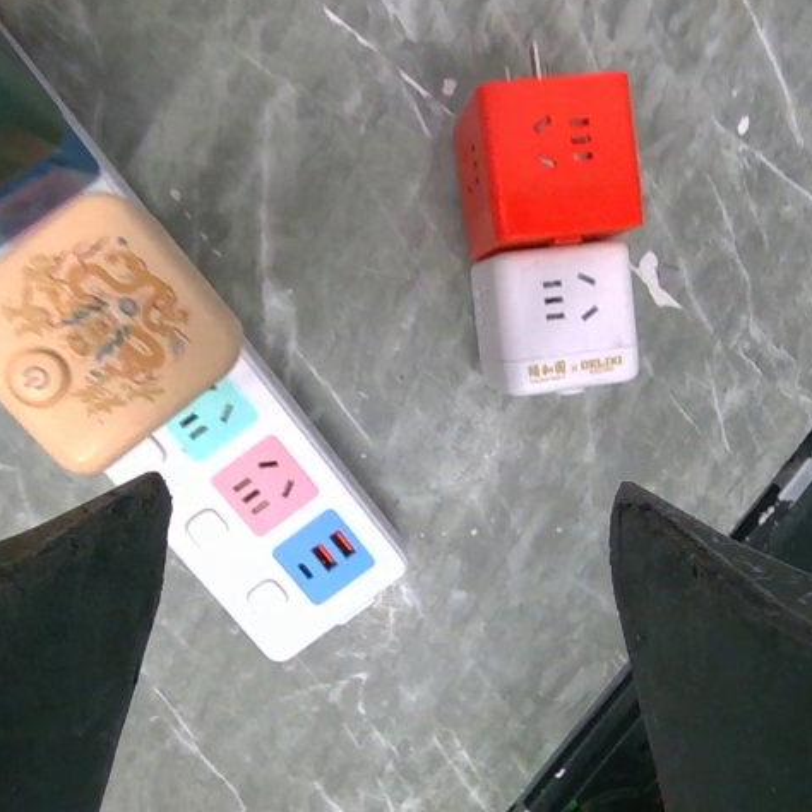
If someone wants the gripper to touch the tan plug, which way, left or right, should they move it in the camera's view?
left
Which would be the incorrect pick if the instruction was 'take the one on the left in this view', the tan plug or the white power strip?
the white power strip
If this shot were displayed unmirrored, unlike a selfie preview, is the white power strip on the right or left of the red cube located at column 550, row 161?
left
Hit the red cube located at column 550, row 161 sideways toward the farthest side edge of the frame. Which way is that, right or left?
left
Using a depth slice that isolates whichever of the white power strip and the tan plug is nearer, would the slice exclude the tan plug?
no
